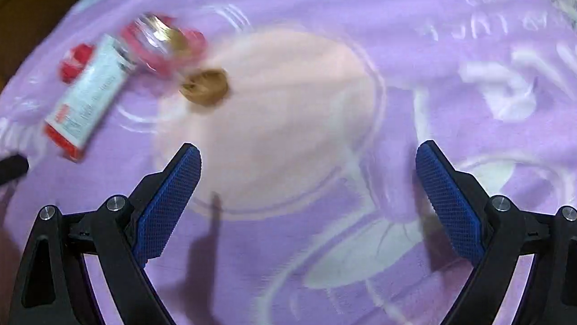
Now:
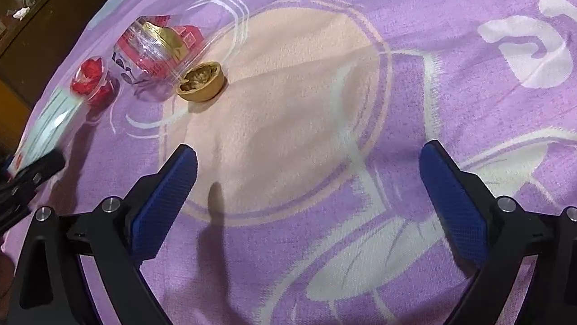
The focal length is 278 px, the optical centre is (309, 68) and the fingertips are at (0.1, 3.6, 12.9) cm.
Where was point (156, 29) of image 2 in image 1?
[164, 27]
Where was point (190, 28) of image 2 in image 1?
[196, 33]
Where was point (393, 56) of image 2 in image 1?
[387, 88]
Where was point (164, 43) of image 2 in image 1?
[170, 43]
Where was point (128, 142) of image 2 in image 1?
[121, 133]
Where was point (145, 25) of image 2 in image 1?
[154, 22]
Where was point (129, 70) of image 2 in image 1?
[130, 62]
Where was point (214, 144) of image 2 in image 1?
[215, 144]
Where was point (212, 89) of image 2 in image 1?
[216, 94]
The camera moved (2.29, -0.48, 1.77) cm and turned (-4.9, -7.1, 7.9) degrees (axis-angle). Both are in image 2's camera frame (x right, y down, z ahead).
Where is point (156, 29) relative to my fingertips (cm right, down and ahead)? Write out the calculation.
Match in image 1: (164, 27)
Lens distortion: too large to triangulate
Estimated depth ≈ 18.3 cm
Right of the camera ≈ -11.4 cm
Down from the camera ≈ -2.9 cm
From the fingertips = (right, down, depth) - fingertips = (-11.4, -2.9, 18.3) - (0.1, 3.6, 12.9) = (-11.5, -6.5, 5.4) cm
If I closed now, would that point be between the fingertips? no
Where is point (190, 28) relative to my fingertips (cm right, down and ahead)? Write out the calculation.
Match in image 1: (196, 33)
Lens distortion: small
Corrected for the turn = (196, 33) rotated by (4.9, 7.1, -7.9) degrees = (228, 24)
Parallax in x = 228 - 190 = 38 px
Pixels from centre = 228 - 309 = -81 px
Depth = (focal length · move right - pixels from centre · move ahead) / parallax = (278 · 2.29 - (-81) · 1.77) / 38 = (636.62 - (-143.37)) / 38 = 779.99 / 38 = 20.5 cm
Right of the camera ≈ -9.4 cm
Down from the camera ≈ -3.2 cm
From the fingertips = (right, down, depth) - fingertips = (-9.4, -3.2, 20.5) - (0.1, 3.6, 12.9) = (-9.5, -6.8, 7.6) cm
If I closed now, would that point be between the fingertips? no
